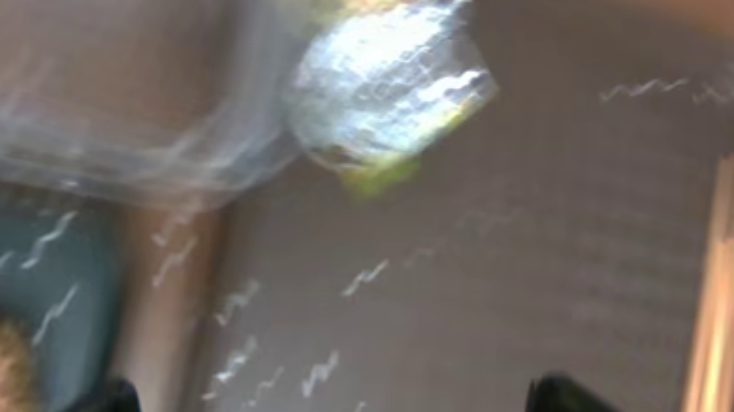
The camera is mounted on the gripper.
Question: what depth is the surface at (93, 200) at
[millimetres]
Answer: 239 mm

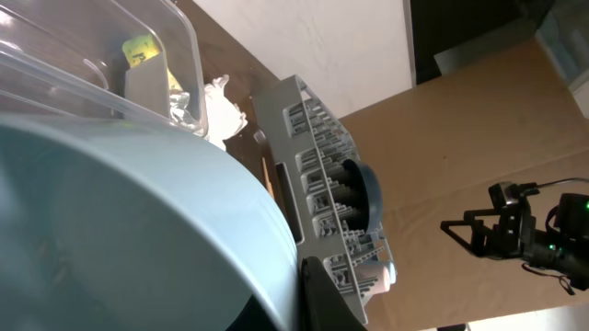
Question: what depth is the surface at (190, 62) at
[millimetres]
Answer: 263 mm

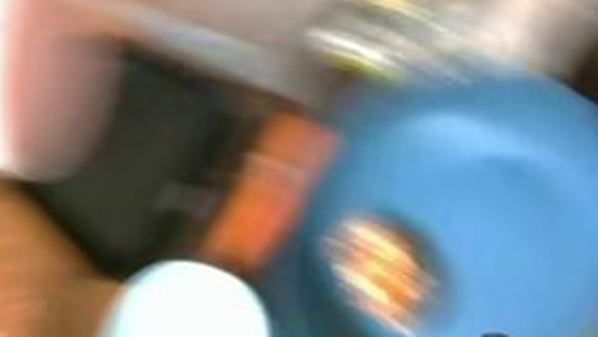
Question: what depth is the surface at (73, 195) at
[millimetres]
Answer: 657 mm

